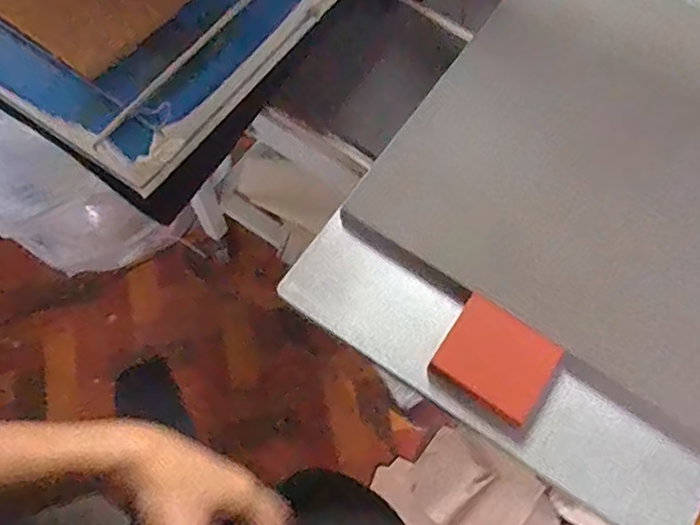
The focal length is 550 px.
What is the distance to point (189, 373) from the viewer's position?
148.2cm

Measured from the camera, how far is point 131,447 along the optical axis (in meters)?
0.375

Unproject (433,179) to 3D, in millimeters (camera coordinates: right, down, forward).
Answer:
(91, -90, 602)

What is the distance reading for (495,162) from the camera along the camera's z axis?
62.6 cm

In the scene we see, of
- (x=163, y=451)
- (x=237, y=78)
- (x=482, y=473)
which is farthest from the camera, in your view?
(x=482, y=473)

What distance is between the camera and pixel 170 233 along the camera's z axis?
1383 millimetres

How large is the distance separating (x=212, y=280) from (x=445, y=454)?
0.743 meters

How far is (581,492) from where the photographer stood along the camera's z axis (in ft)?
1.512

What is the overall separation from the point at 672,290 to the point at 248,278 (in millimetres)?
1084

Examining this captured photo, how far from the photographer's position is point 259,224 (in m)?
1.426

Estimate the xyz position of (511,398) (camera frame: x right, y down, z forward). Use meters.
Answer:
(0.141, 0.119, 0.485)

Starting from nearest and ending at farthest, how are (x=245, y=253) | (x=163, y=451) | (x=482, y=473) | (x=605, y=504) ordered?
(x=163, y=451) → (x=605, y=504) → (x=482, y=473) → (x=245, y=253)

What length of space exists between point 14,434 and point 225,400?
114.2 centimetres

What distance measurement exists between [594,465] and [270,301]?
1.104m

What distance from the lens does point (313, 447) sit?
140.4cm

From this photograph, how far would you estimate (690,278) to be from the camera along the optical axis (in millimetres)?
590

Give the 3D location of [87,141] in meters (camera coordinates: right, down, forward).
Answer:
(-0.232, -0.107, 0.488)

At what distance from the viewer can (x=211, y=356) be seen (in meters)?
1.495

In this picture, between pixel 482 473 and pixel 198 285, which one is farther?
pixel 198 285

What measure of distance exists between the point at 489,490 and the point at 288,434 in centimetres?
51.3

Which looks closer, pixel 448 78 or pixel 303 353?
pixel 448 78

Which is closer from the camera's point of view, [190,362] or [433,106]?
[433,106]

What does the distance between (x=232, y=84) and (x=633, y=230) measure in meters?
0.463
